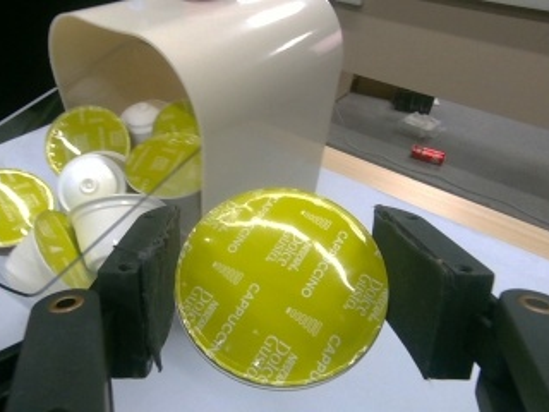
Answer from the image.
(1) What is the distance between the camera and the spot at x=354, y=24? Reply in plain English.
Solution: The depth is 154 cm.
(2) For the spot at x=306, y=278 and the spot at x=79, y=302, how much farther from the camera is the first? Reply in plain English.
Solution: By about 3 cm.
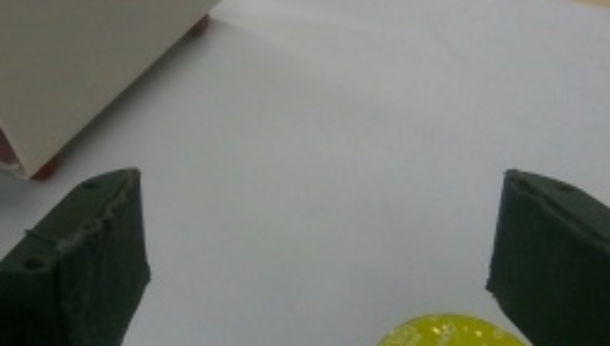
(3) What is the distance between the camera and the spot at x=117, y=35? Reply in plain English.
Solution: The depth is 22 cm.
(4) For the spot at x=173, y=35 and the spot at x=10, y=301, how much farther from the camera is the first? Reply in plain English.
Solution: By about 19 cm.
